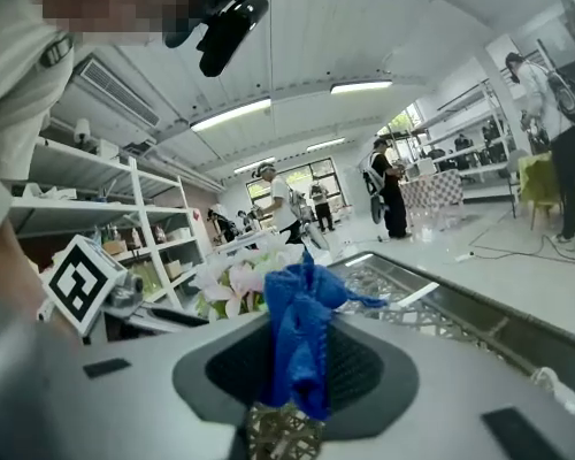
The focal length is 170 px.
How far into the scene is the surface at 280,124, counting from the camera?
3.50 m.
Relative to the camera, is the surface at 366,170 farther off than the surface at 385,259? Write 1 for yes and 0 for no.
1
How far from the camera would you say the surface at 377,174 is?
2.14 m.
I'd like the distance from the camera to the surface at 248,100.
2.36 m.
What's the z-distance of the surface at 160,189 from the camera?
2.24 m.
